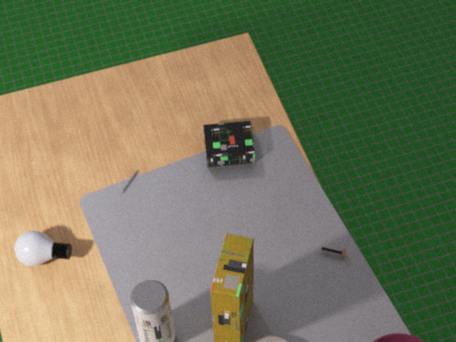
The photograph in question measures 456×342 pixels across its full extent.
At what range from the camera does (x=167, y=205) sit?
1.454 m

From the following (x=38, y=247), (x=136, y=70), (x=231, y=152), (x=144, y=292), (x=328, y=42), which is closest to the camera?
(x=144, y=292)

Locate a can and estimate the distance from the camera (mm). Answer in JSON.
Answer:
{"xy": [152, 312], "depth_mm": 1198}

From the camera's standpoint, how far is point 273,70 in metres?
2.772

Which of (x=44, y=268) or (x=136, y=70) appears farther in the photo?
(x=136, y=70)

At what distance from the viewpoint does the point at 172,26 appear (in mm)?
2890

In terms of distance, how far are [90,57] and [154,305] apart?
1.740 metres

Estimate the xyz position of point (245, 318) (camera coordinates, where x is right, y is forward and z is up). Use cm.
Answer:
(2.5, 128.1, -21.4)

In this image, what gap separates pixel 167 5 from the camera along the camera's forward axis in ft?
9.670

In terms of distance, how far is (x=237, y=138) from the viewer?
1.496 meters

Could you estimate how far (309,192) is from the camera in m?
1.463

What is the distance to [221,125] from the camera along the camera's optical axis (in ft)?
4.962

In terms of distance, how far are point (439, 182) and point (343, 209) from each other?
29.4 centimetres

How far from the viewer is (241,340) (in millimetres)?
1286

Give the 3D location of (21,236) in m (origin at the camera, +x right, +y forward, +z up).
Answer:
(-0.321, 1.370, -0.101)

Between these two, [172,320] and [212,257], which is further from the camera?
[212,257]

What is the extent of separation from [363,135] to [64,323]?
1476 mm

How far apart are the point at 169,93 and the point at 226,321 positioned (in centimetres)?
52.2
